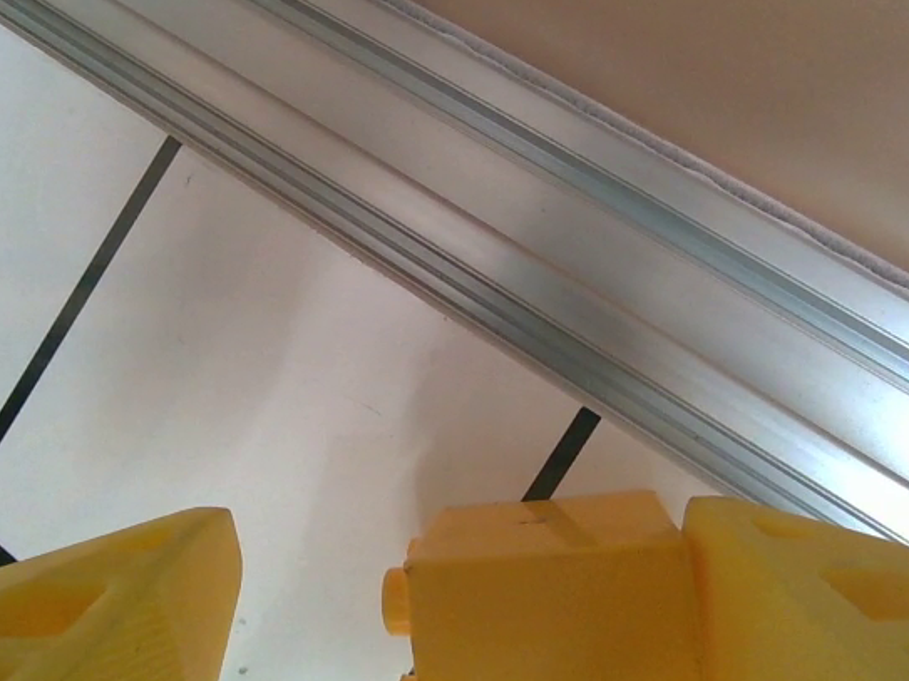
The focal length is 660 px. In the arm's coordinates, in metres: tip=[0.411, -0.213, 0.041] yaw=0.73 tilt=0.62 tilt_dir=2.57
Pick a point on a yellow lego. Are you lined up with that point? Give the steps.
Yellow lego: at (551, 591)
Going straight down, the gripper lands at: (457, 536)
Error right in the image ≈ 0.013 m
Error up in the image ≈ -0.006 m
Image right, in the arm's axes = (cos(yaw), sin(yaw)) = (cos(0.73), sin(0.73)) = (0.745, 0.667)
Image up, in the arm's axes = (-sin(yaw), cos(yaw)) = (-0.667, 0.745)
Move = error right × image right + error up × image up = 0.013 × (0.745, 0.667) + (-0.006) × (-0.667, 0.745) = (0.014, 0.004) m
New position = tip + move = (0.411, -0.213) + (0.014, 0.004) = (0.425, -0.209) m
Distance to move = √(0.014² + 0.004²) = 0.015 m
Lined up (within 0.02 m)? 0.015 < 0.02, so yes
